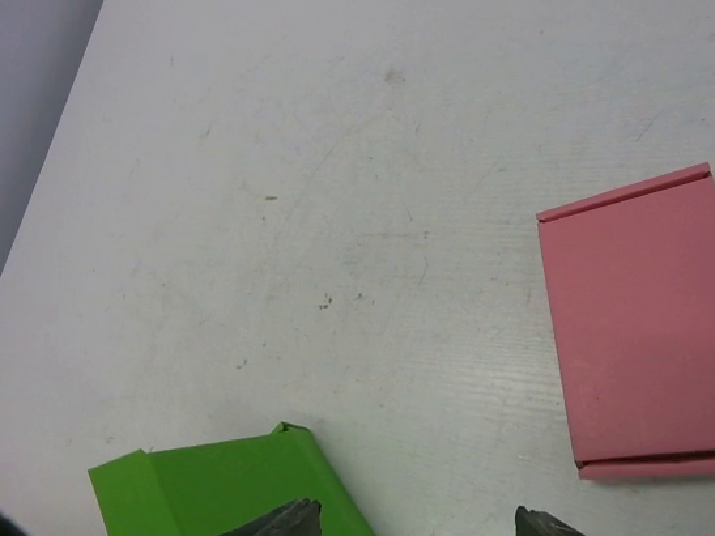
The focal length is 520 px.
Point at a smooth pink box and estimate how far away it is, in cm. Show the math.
Location: (672, 392)
Edges: (608, 193), (691, 474)
Size in pixels = √((691 - 608)² + (474 - 193)²) = 293 px
True size ≈ 12.8 cm
Distance = focal length × true size / size in pixels = 520 × 12.8 / 293 = 22.7 cm
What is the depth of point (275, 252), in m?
0.374
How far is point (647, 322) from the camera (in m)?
0.219
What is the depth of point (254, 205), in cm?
39.9
